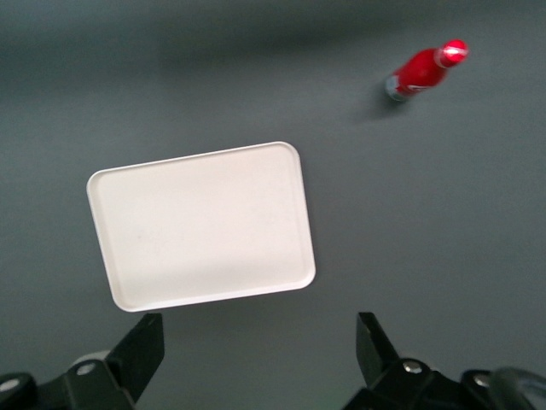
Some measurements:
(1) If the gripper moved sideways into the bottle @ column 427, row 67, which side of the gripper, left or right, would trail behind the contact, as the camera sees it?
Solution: left
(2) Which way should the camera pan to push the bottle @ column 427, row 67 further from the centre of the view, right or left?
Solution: left
